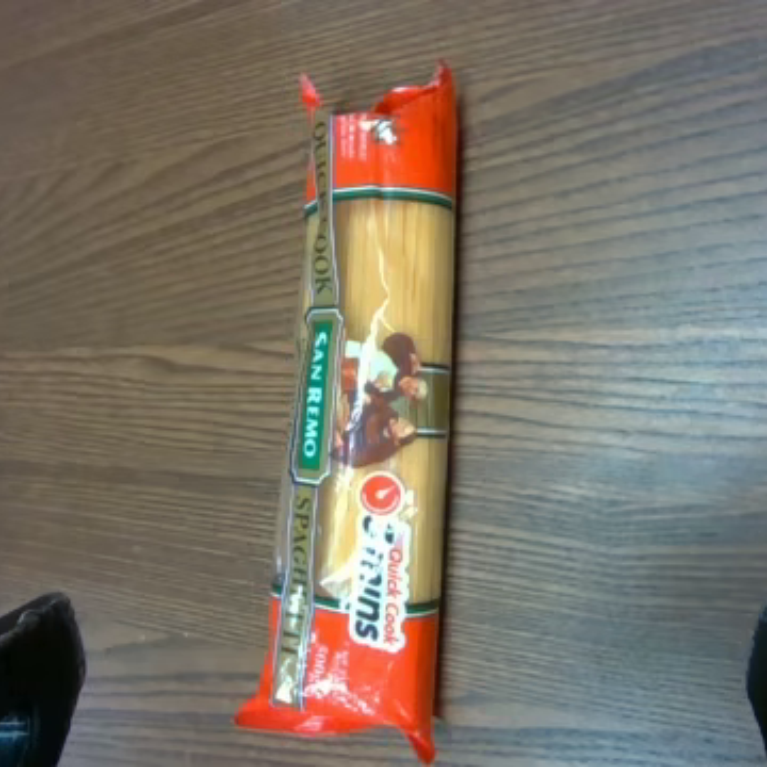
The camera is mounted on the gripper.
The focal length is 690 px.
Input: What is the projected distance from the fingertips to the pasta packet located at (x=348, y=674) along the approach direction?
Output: Estimated 14.5 cm.
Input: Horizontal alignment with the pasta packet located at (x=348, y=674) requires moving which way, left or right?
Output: It's left for the pasta packet located at (x=348, y=674).
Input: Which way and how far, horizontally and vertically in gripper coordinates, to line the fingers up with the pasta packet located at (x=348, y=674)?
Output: Move 2.8 cm left and 16.6 cm down.
